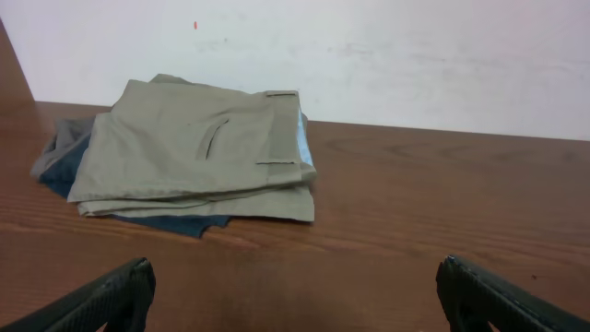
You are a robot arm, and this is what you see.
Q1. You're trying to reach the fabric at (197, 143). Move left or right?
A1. left

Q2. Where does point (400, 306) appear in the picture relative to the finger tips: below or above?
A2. below

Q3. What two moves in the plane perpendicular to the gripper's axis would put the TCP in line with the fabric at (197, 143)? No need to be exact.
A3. left: 12 cm and down: 6 cm

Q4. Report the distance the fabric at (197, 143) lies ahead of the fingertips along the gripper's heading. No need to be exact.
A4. 26 cm

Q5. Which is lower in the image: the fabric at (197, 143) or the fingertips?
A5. the fingertips

